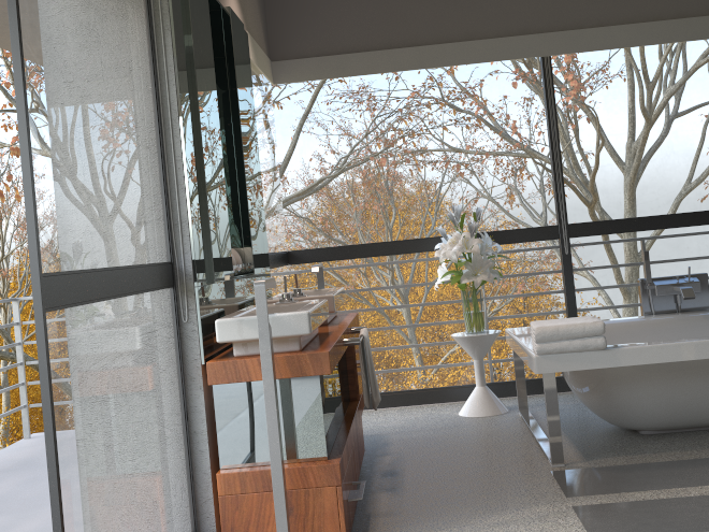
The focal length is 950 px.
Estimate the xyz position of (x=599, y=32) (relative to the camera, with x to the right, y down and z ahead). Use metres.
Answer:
(1.59, -1.51, 6.08)

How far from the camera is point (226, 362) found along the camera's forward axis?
347 centimetres

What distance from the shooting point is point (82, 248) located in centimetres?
482

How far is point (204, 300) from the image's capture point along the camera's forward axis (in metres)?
3.62

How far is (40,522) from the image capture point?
4.26 metres

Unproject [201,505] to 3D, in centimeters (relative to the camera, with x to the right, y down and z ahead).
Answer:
(-56, 87, 354)

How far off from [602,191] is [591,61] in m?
1.15

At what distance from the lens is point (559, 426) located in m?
4.31

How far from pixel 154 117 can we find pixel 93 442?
5.73 ft

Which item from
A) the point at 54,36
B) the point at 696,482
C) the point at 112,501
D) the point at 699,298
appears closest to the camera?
the point at 696,482

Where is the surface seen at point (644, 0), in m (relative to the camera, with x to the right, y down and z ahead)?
(1.88, -1.72, 6.07)

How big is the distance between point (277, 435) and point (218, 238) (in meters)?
0.95

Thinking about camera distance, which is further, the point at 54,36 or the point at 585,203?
the point at 585,203

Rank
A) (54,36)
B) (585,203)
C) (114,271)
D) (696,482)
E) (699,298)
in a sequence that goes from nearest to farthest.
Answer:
(114,271) → (696,482) → (54,36) → (699,298) → (585,203)

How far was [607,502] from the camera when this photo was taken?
12.2 feet

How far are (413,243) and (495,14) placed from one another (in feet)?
5.21

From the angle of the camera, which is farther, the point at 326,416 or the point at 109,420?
the point at 109,420

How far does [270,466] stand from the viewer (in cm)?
351

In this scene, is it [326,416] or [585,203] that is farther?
[585,203]

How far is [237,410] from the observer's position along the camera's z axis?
11.6 feet

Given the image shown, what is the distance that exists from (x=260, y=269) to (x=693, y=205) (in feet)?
14.1

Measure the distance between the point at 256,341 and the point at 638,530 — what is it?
4.94ft

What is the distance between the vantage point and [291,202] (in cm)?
1906
